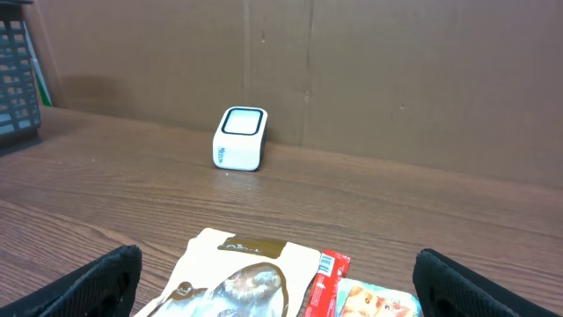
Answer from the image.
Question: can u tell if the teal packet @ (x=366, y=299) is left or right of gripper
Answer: right

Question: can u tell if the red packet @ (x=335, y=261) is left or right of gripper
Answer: right

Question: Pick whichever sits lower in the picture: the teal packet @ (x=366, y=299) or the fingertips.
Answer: the teal packet @ (x=366, y=299)

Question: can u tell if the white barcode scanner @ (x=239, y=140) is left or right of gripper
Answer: left

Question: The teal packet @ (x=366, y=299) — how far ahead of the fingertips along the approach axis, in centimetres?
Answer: 9.5 centimetres

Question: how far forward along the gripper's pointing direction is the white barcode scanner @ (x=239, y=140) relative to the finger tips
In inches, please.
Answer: 16.1 inches

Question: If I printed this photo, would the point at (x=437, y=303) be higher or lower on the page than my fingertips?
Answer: lower

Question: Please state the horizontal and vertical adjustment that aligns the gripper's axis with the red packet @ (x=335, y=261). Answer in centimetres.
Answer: right by 6.4 centimetres; down by 17.5 centimetres

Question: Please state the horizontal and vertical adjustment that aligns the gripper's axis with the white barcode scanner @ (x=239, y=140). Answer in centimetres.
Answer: left by 7.4 centimetres; down by 11.6 centimetres

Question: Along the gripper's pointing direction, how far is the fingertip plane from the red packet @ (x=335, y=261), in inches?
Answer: 7.1 inches

